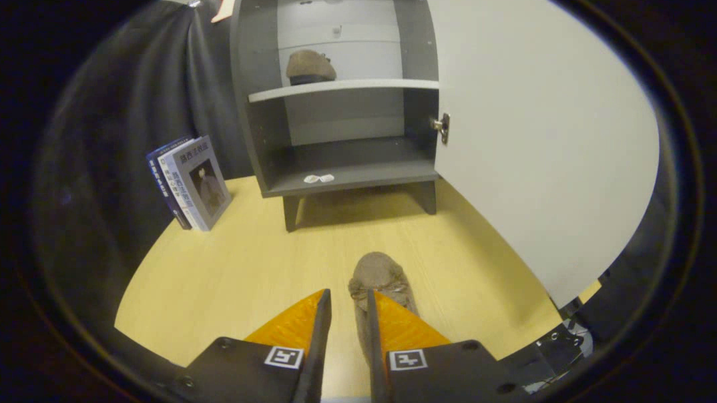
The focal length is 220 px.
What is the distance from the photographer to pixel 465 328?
0.855 ft

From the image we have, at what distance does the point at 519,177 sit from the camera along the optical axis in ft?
0.670

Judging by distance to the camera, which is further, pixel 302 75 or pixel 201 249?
pixel 201 249

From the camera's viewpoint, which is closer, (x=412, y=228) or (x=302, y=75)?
(x=302, y=75)

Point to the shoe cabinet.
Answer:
[334,91]

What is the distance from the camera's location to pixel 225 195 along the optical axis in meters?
0.603

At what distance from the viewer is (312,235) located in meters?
0.473

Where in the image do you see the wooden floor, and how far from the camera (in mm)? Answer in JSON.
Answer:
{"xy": [227, 271], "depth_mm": 383}

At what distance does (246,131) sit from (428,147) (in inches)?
15.57

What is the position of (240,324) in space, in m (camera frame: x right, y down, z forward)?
(-0.204, 0.242, 0.278)

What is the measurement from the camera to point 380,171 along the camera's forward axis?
17.48 inches

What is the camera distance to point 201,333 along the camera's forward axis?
245 millimetres

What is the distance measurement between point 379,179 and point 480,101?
24.7 cm

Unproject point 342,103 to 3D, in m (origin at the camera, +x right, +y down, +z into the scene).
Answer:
(-0.048, -0.331, 0.584)

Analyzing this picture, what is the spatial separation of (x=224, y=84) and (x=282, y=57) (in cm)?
38.3

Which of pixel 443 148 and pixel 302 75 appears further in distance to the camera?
pixel 443 148

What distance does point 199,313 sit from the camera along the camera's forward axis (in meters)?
0.282

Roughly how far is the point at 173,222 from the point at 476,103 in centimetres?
86.8

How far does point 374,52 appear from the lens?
46.6 centimetres
